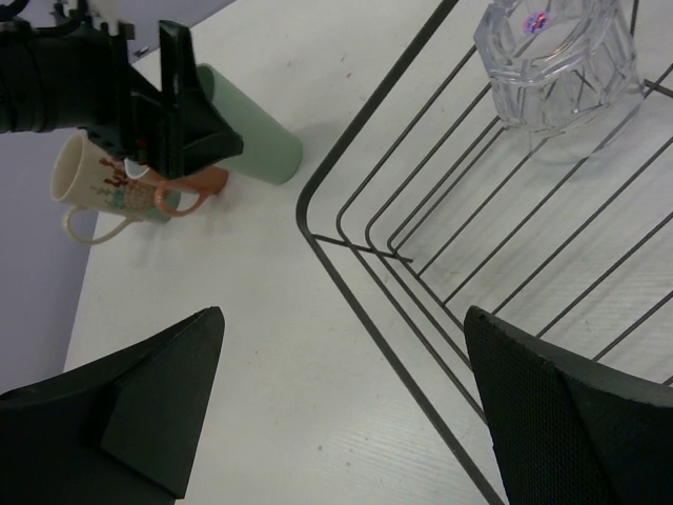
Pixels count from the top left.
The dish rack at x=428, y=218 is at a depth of 34.9 cm.
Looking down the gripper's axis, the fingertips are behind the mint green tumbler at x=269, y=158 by 26.9 cm.
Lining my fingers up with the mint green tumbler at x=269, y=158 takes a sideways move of 7.6 cm left.
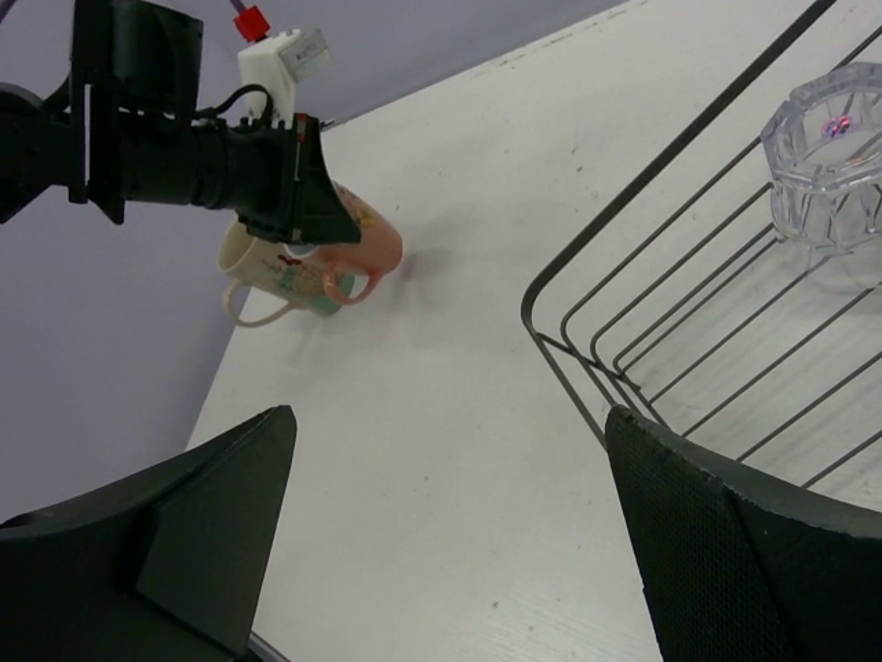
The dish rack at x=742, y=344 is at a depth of 34.3 cm.
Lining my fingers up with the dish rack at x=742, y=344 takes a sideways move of 18.6 cm right.
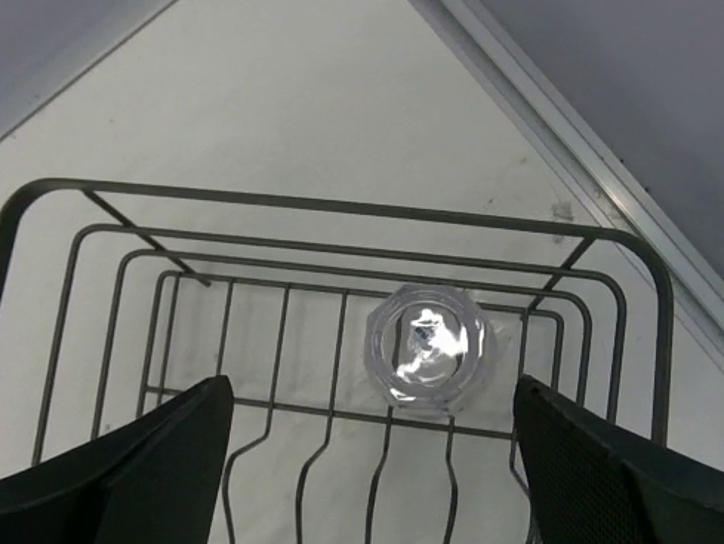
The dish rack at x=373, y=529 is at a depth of 30.2 cm.
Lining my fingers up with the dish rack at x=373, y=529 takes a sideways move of 0.1 cm right.
